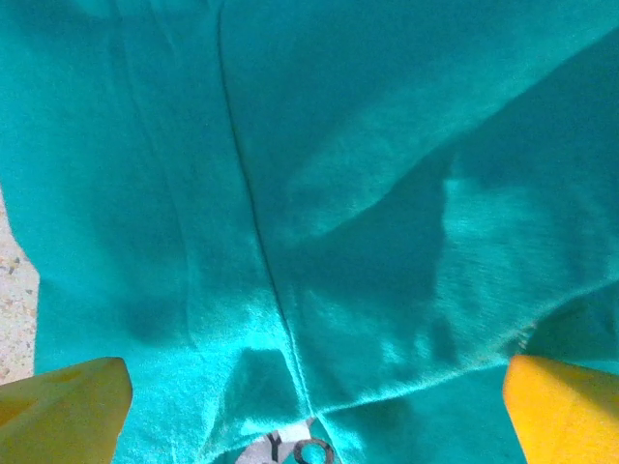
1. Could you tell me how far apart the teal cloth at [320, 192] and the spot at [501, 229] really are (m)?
roughly 0.043 m
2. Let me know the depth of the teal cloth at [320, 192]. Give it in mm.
Estimated at 95 mm.
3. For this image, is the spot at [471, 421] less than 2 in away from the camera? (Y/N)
N
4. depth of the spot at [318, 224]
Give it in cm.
Approximately 9.7 cm.
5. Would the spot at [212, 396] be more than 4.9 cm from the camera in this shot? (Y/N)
Y
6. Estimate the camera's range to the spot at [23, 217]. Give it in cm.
That's 11.0 cm.
